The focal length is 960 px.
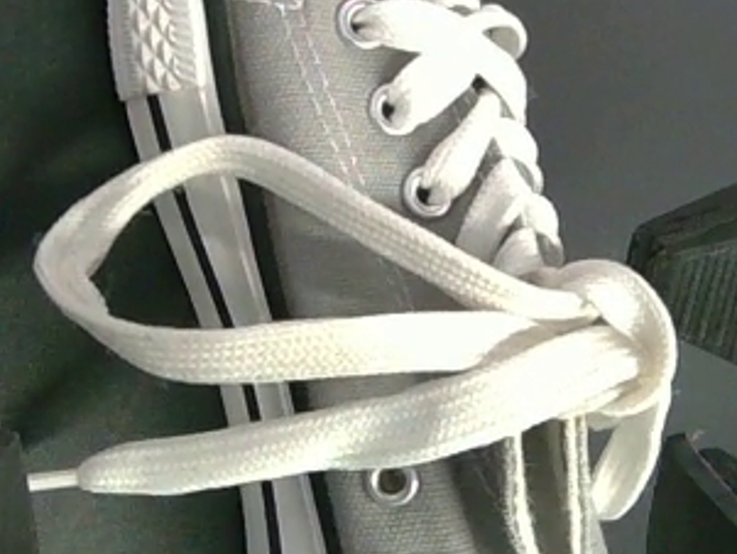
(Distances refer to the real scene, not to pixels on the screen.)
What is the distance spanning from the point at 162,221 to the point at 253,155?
0.044 m

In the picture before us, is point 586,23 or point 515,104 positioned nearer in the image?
point 515,104

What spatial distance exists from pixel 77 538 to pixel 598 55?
0.259 m

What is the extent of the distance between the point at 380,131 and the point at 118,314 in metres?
0.058

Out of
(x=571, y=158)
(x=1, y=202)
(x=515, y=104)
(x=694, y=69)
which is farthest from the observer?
(x=694, y=69)

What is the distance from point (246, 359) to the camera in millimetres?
131

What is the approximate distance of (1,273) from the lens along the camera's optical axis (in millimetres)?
157

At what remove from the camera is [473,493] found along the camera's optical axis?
162mm

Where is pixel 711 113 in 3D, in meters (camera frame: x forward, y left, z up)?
(0.430, -0.154, 0.073)

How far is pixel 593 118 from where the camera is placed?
1.110 ft

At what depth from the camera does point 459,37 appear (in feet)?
0.552

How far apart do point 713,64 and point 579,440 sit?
0.338m

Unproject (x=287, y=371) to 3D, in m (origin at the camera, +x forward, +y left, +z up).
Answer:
(0.134, 0.011, -0.013)

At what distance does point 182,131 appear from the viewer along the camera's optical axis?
6.66 inches

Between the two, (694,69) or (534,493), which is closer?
(534,493)

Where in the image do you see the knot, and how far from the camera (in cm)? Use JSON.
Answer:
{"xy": [620, 349], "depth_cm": 15.1}

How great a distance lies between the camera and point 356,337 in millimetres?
137

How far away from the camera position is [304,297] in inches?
6.53
